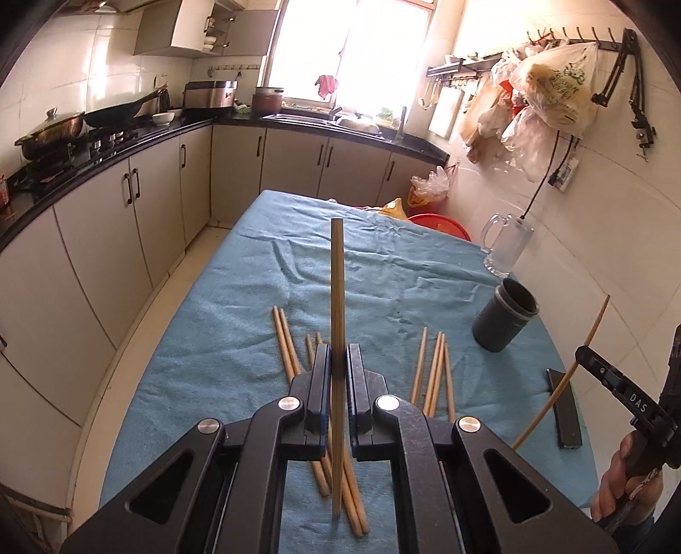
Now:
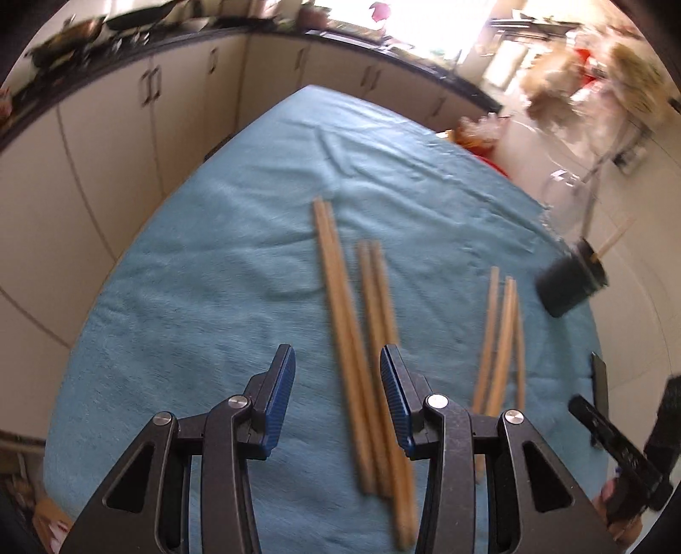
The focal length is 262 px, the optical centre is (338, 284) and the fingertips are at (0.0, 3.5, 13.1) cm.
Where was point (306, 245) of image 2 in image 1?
[270, 343]
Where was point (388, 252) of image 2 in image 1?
[329, 338]
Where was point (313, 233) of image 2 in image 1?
[274, 333]
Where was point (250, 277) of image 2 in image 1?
[237, 368]
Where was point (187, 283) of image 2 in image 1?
[197, 375]
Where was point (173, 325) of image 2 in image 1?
[193, 401]
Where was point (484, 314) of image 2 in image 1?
[413, 368]
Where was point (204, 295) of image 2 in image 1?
[209, 382]
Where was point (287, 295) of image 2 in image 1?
[261, 377]
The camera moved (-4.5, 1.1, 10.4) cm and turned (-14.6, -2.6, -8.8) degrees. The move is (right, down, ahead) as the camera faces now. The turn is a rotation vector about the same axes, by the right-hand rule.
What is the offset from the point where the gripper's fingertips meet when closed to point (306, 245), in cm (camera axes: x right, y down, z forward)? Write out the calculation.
In image 1: (270, 343)
Lens distortion: too large to triangulate
Depth ≈ 20.6 cm
Right of the camera = (x - centre x) × depth / focal length = (306 - 338) × 20.6 / 262 = -2.5 cm
Down from the camera = (y - centre y) × depth / focal length = (245 - 284) × 20.6 / 262 = -3.1 cm
From the fingertips = (right, down, depth) - fingertips = (-2.5, -3.1, 20.6) - (0.0, 3.5, 13.1) = (-2.5, -6.6, 7.5) cm
Would closing now pinch that exact spot? no
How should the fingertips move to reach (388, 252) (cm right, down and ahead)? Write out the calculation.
In image 1: (329, 338)
Lens distortion: small
With the camera's turn undone = (329, 338) rotated by (14.6, 2.6, 8.8) degrees = (338, 270)
Shift in x = 338 - 388 = -50 px
Pixels from centre = 338 - 338 = 0 px
Depth = (focal length × move right - pixels from centre × move ahead) / shift = (262 × (-4.5) - 0 × 10.4) / (-50) = (-1179 - 0) / (-50) = -1179 / (-50) = 23.6 cm
Right of the camera = (x - centre x) × depth / focal length = (388 - 338) × 23.6 / 262 = 4.5 cm
Down from the camera = (y - centre y) × depth / focal length = (252 - 284) × 23.6 / 262 = -2.9 cm
From the fingertips = (right, down, depth) - fingertips = (4.5, -2.9, 23.6) - (0.0, 3.5, 13.1) = (4.5, -6.4, 10.5) cm
Would closing now pinch that exact spot? no
